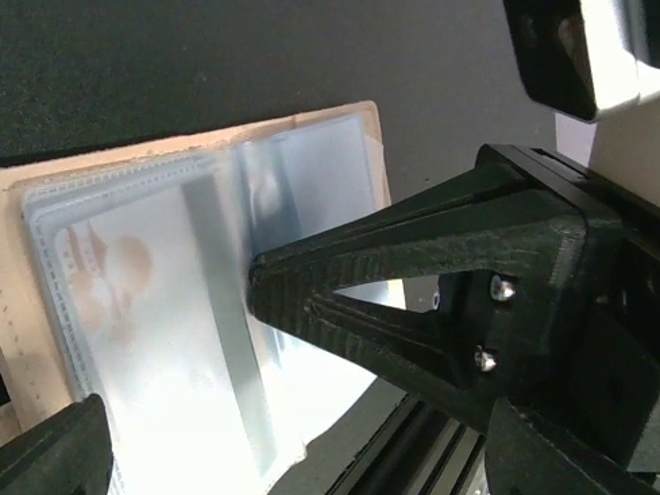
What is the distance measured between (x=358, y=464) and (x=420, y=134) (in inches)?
6.23

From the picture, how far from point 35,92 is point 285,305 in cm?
7.8

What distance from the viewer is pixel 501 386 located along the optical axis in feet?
0.449

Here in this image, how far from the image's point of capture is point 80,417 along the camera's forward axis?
0.267 feet

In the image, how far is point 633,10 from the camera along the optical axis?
0.364ft

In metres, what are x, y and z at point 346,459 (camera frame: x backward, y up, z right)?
(-0.205, -0.082, 0.006)

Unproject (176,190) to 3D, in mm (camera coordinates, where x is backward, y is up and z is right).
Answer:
(-126, 14, -37)

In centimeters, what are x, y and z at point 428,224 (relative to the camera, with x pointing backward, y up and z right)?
(-13.4, 0.6, 2.4)

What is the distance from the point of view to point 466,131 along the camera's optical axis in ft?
1.091

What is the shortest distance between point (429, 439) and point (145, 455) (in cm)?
19.5

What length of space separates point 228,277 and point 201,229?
16mm

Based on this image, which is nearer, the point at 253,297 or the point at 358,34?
the point at 253,297

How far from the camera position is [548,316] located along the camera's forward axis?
126 millimetres

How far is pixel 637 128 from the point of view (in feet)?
0.442

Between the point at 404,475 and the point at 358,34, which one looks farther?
the point at 404,475

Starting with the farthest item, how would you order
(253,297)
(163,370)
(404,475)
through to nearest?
(404,475) → (253,297) → (163,370)

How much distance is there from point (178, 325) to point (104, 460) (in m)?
0.040

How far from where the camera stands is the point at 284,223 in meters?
0.163

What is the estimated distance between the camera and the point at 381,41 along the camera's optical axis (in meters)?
0.232

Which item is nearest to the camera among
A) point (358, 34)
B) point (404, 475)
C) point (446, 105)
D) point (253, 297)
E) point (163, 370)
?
point (163, 370)

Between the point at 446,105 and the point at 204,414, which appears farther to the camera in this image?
the point at 446,105

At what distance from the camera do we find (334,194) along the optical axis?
7.44 inches

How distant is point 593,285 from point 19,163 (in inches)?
4.93
